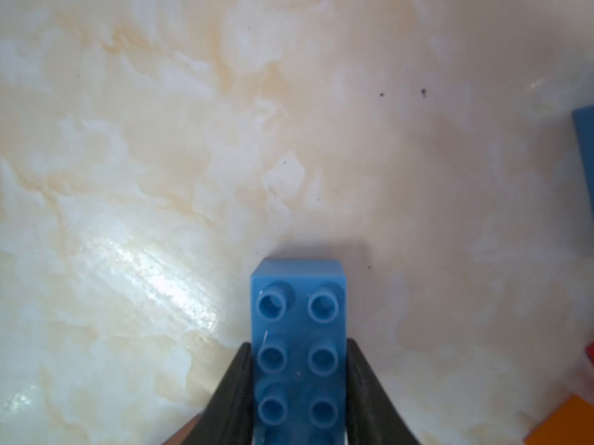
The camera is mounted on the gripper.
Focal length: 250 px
> Is the orange brick located at (577, 425) neither right of the centre nor in the exact middle of the photo?
no
> In a frame centered on the blue brick located at (297, 288) with image x pointing right, is the x coordinate of the orange brick located at (577, 425) positive or negative?
positive
> Looking from the bottom of the picture upward, is the blue brick located at (297, 288) seen earlier than the orange brick located at (577, 425)?
no
> If a gradient fades the image to black at its top edge, which of the orange brick located at (577, 425) or the blue brick located at (297, 288) would be dimmed more?
the blue brick
